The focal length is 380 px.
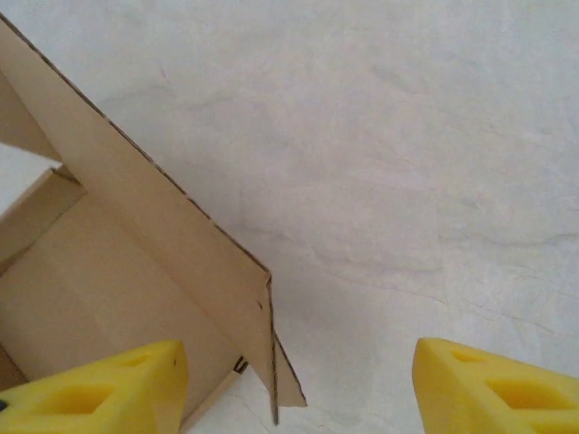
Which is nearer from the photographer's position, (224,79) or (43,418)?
(43,418)

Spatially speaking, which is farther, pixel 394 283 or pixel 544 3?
pixel 544 3

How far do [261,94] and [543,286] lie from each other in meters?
0.256

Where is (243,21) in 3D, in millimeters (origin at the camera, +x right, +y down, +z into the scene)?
(-41, -171, 333)

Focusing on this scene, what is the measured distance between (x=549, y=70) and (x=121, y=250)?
363 millimetres

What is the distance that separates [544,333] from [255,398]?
205 millimetres

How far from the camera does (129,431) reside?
6.6 centimetres

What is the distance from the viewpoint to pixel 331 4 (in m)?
0.324

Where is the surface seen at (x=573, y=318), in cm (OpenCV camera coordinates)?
(19.3, 6.9, 25.5)

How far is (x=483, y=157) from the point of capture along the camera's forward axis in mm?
283

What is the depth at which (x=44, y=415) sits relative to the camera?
0.062m

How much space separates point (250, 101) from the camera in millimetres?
318

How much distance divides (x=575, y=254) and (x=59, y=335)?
389mm

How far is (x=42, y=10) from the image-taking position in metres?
0.366

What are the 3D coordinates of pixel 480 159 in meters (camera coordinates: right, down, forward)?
(0.143, -0.043, 0.283)

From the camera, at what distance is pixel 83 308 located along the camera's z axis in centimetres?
30.3

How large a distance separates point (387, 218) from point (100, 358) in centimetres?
24.5

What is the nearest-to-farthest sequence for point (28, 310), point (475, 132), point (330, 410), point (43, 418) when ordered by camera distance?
point (43, 418) → point (330, 410) → point (475, 132) → point (28, 310)

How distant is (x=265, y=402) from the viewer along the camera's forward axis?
0.895 ft

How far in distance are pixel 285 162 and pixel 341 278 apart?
0.100 metres

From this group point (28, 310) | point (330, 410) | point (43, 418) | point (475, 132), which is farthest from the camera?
point (28, 310)

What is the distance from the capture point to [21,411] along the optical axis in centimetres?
6.3

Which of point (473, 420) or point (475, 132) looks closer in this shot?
point (473, 420)
